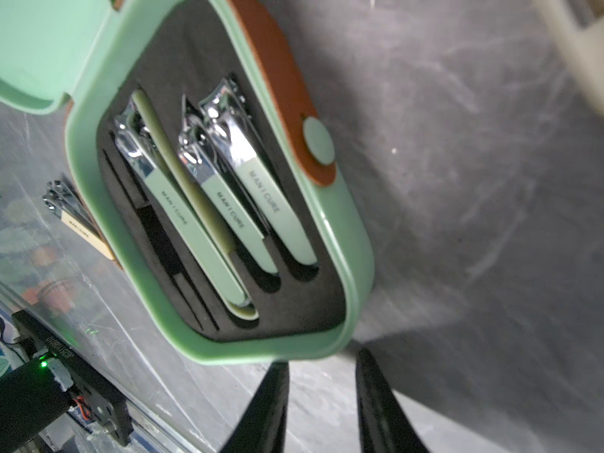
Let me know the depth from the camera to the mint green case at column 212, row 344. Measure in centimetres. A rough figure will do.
12 centimetres.
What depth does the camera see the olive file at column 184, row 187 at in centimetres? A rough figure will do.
9 centimetres.
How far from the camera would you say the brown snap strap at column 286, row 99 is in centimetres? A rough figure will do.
6 centimetres.
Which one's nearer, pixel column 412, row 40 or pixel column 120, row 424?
Pixel column 412, row 40.
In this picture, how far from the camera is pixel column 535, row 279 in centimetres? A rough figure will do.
6 centimetres.
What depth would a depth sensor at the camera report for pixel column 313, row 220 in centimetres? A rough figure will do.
7 centimetres.
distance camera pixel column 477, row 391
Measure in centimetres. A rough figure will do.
8 centimetres.
